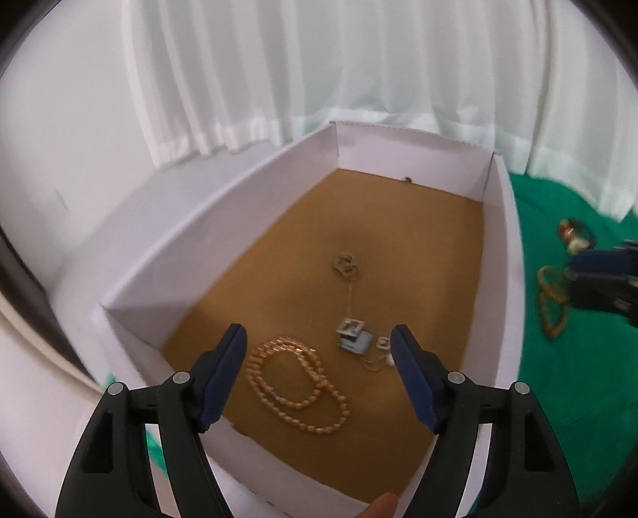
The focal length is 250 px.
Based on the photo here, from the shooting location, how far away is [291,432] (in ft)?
0.537

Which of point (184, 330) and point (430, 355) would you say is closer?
point (430, 355)

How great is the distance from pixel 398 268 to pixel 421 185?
203 millimetres

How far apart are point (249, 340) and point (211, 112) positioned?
0.729 meters

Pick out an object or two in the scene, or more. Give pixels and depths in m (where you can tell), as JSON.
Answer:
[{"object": "white box", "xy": [223, 223], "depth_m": 0.265}, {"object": "square charm", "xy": [353, 333], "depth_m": 0.216}, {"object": "gold bead necklace", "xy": [295, 387]}]

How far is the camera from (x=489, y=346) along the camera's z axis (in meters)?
0.134

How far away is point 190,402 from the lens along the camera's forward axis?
0.062 meters

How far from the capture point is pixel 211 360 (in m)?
0.079

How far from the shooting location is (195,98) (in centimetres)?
56.4

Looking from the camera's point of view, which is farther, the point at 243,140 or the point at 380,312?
the point at 243,140

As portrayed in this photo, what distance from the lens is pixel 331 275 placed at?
0.897ft

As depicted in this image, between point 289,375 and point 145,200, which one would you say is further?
point 145,200

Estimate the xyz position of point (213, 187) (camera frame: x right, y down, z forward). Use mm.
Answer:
(-242, -180, 520)

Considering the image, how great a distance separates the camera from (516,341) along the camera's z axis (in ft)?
0.366

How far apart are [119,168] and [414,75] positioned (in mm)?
926

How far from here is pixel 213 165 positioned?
640 mm

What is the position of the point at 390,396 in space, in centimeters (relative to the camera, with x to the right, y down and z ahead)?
(6.0, 10.8, 17.5)

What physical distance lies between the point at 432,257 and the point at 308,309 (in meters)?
0.158
